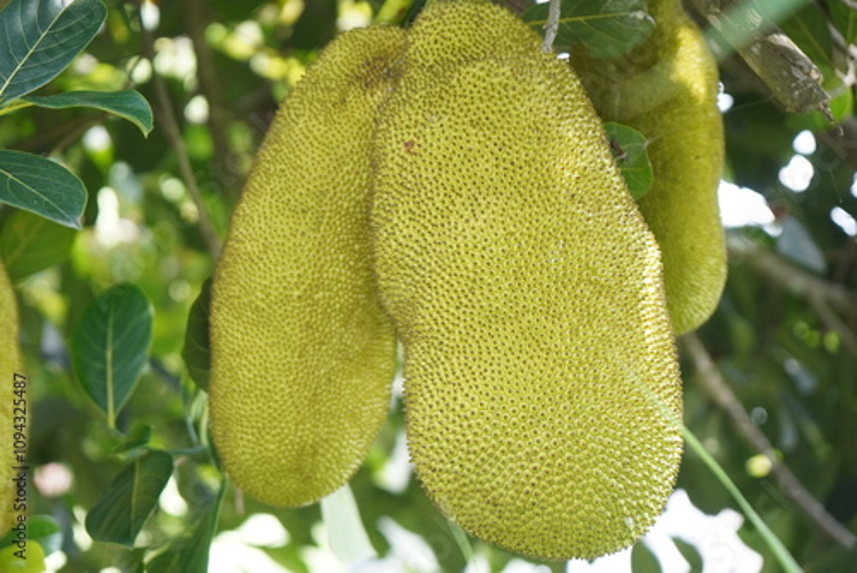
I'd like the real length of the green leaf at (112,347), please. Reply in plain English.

About 0.13 meters, I think.

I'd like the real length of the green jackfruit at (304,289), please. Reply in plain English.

About 0.38 meters, I think.

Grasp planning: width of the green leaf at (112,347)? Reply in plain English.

Probably around 0.07 meters.

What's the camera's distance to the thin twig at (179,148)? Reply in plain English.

Somewhere near 1.68 meters.

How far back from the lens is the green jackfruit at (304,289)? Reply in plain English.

It's 1.27 meters away.

